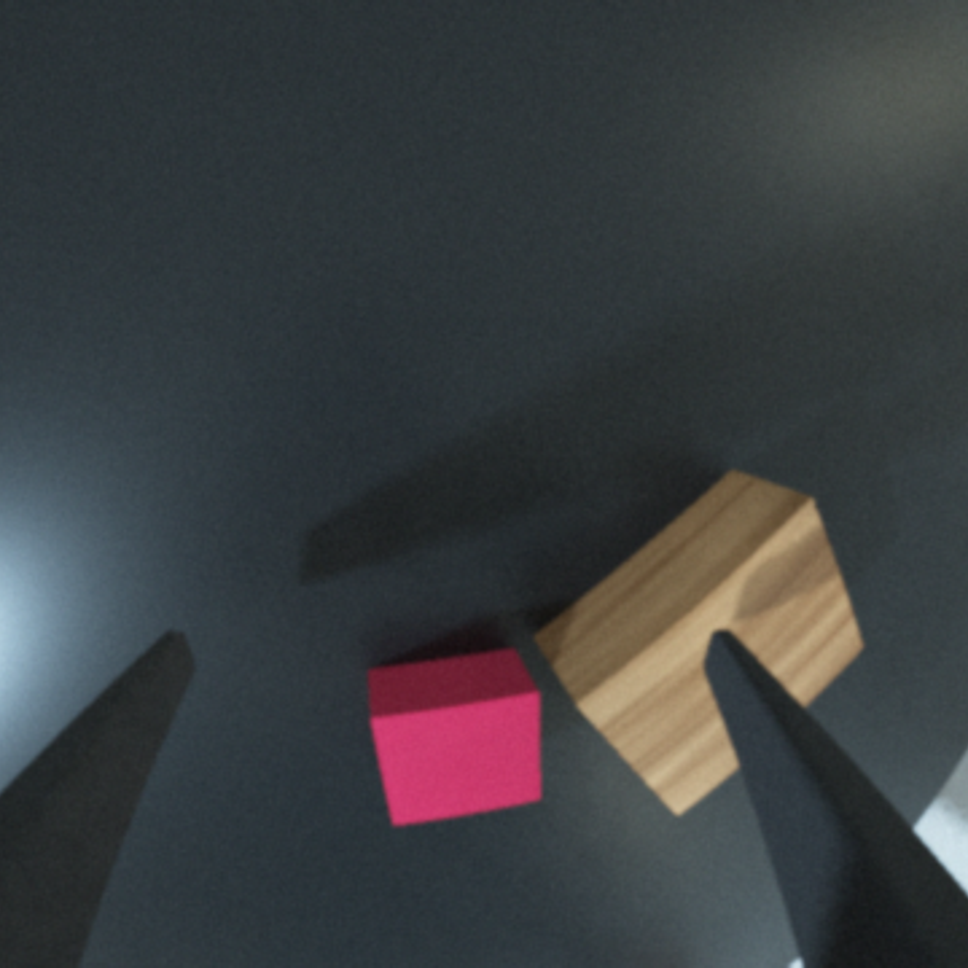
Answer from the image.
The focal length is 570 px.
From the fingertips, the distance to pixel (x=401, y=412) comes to 0.049 metres.
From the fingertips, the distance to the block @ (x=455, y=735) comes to 0.025 metres.
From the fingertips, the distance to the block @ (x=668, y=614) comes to 0.046 metres.
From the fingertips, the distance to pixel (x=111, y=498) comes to 0.077 metres.
